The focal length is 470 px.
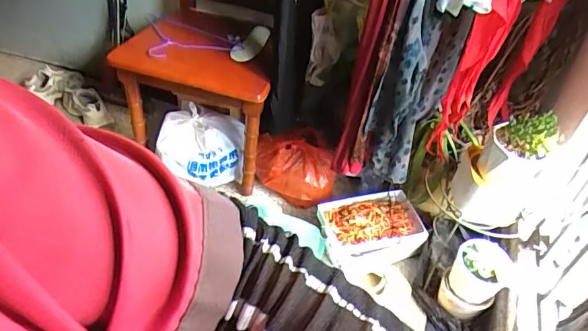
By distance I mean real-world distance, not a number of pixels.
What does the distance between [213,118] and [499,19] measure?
86.7cm

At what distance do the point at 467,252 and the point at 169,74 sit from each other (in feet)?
2.951

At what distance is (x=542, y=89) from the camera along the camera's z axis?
124.8 cm

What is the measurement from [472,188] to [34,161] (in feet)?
3.500

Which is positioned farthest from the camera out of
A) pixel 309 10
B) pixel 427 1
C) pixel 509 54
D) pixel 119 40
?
pixel 119 40

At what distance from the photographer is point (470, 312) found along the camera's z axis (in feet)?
3.916

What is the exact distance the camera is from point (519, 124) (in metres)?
1.006

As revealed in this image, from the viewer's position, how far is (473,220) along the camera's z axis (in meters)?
1.172

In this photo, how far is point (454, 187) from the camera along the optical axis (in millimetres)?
1238

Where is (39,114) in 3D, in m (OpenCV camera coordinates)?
(-0.101, -0.020, 0.187)

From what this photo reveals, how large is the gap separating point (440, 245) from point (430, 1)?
0.706m

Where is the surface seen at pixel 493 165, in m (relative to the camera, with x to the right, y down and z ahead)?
(0.454, -0.001, 1.066)

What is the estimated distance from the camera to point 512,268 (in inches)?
44.02

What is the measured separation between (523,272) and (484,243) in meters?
0.112

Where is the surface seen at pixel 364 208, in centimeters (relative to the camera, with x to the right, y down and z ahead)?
(20.4, 12.3, 134.5)

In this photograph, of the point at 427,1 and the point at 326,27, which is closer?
the point at 427,1

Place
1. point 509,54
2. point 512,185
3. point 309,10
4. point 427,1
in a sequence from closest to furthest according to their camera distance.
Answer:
point 427,1, point 512,185, point 509,54, point 309,10

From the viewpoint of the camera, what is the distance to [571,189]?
1042 mm

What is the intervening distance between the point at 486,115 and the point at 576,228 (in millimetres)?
402

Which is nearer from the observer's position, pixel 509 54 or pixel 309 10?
pixel 509 54

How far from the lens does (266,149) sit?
1.455 meters

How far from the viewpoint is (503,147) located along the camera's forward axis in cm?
103.5

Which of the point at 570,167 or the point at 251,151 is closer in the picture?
the point at 570,167
